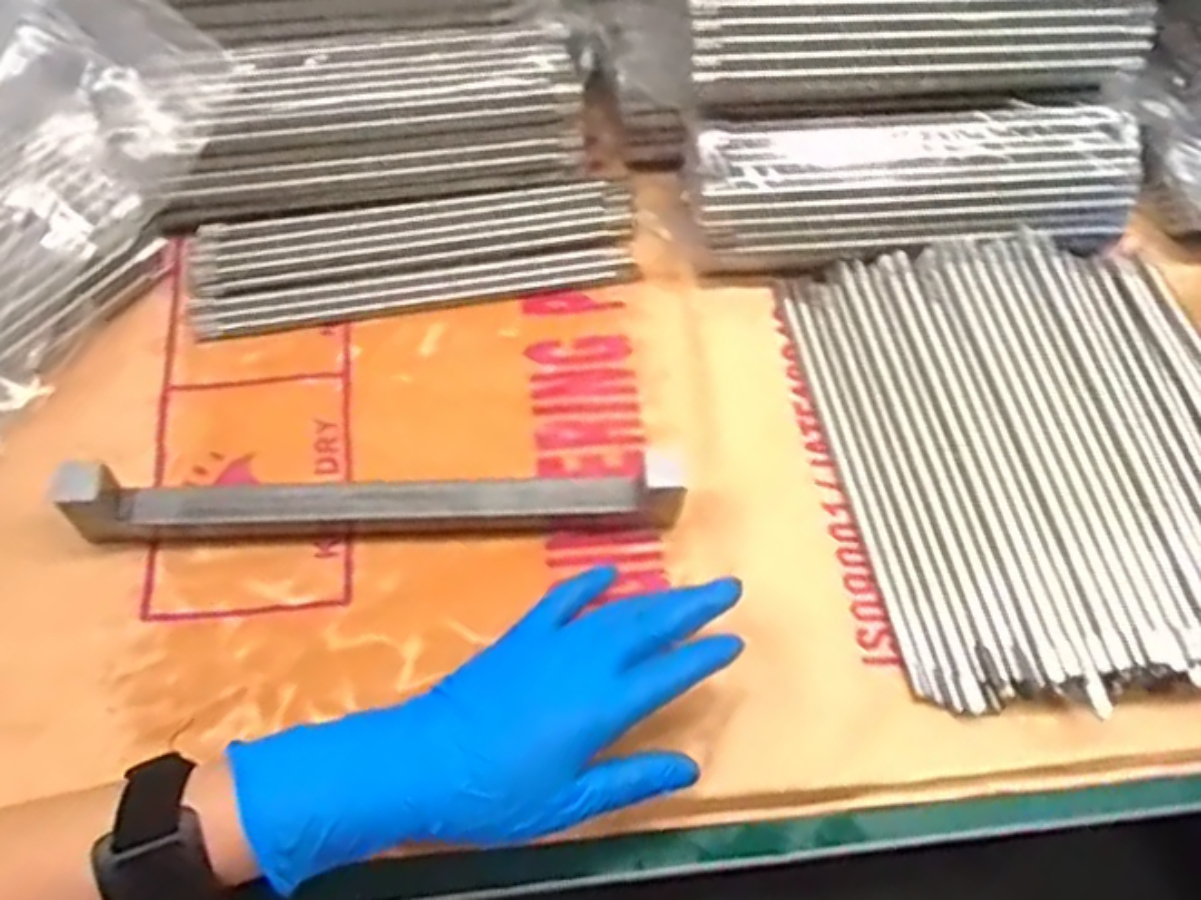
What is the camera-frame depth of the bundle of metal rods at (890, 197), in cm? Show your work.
Opposite edges: (695, 200), (1142, 172)
Actual span across the view ≈ 24.4 cm
Span in pixels = √((1142 − 695)² + (200 − 172)²) = 448 px
Focal length ≈ 1070 px
Distance = focal length × actual span ÷ span in pixels = 1070 × 24.4 ÷ 448 = 58.3 cm
